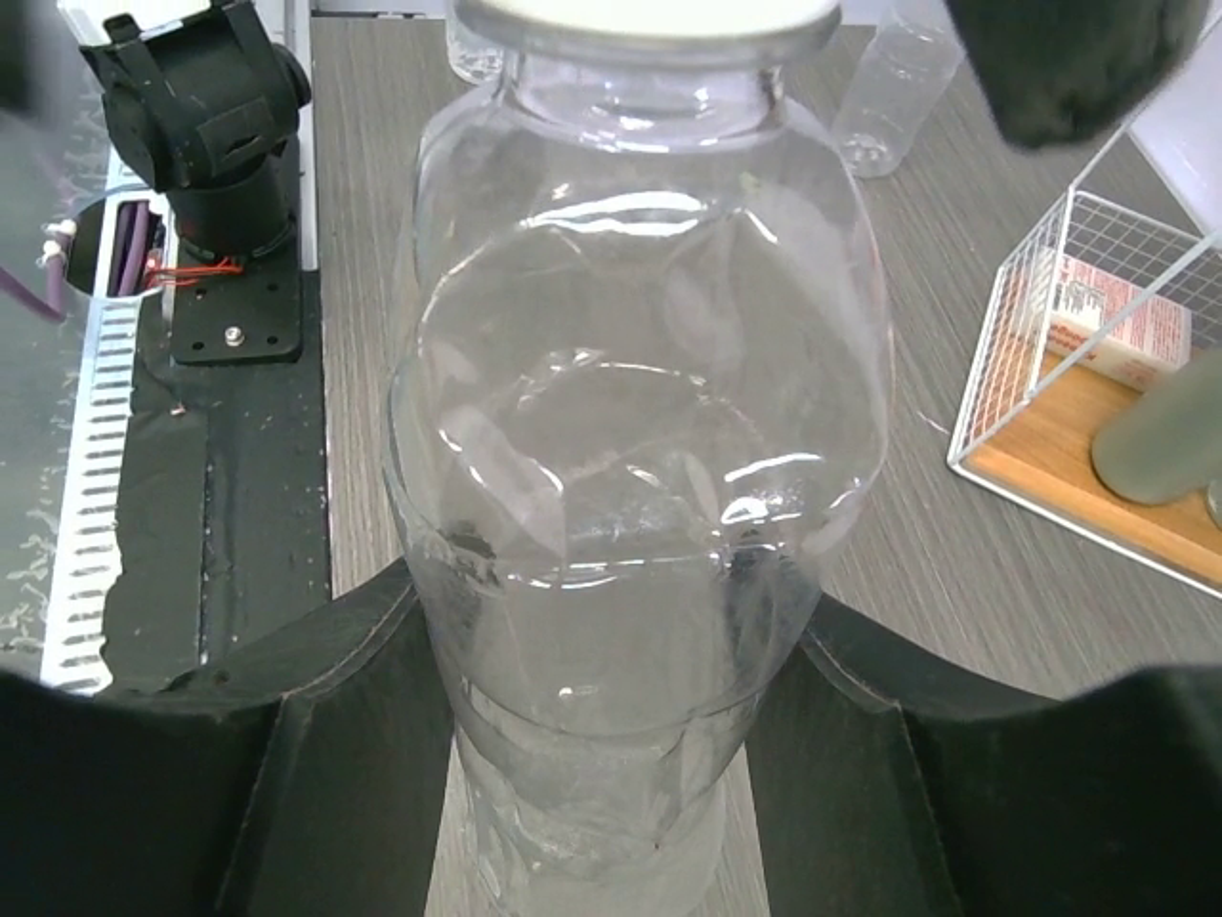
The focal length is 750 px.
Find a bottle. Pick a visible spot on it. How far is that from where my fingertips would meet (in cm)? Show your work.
Where the fingertips would meet: at (599, 548), depth ~ 14.9 cm
Bottle: at (909, 62), depth ~ 50.4 cm
Ahead = object depth - fingertip depth = 50.4 - 14.9 = 35.5 cm
Right of the fingertips ~ 20.4 cm
Down from the fingertips ~ -28.7 cm
Straight-line distance = sqrt(ahead**2 + right**2 + down**2) = sqrt(35.5**2 + 20.4**2 + (-28.7)**2) = 50.0 cm
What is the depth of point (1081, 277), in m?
0.510
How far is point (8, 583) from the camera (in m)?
0.353
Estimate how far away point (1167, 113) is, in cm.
66.4
